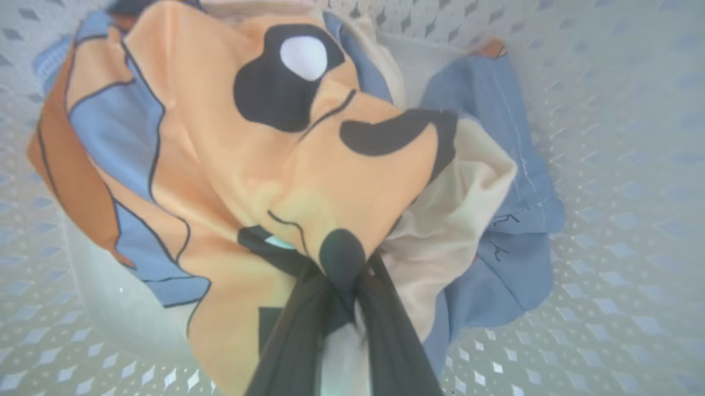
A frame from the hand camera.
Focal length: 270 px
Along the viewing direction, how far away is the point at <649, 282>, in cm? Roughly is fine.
Around 13 cm

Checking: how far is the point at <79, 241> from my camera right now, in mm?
Around 122 mm

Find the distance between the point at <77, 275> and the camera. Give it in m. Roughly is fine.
Around 0.12 m

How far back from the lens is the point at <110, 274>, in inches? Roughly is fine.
Around 5 in

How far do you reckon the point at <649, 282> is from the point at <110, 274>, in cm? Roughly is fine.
Around 28 cm

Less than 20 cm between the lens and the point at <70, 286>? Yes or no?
Yes

